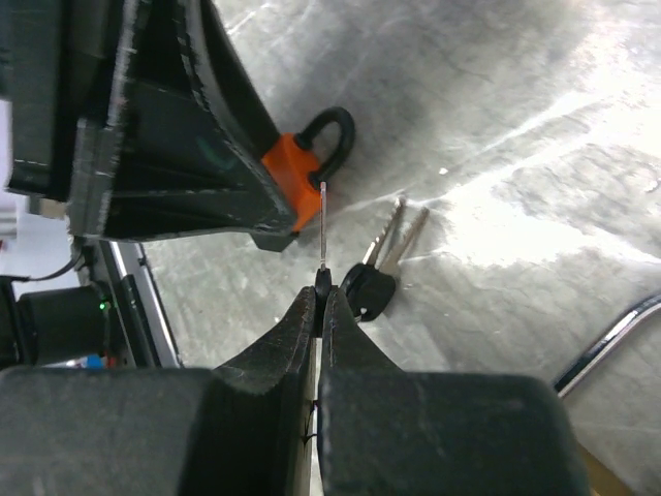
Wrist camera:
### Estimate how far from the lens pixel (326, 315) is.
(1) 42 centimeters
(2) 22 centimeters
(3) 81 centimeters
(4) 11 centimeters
4

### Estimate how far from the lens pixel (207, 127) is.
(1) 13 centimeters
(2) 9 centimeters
1

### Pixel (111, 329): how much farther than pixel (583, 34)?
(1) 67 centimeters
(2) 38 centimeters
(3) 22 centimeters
3

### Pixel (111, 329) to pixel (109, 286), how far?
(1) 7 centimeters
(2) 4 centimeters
2

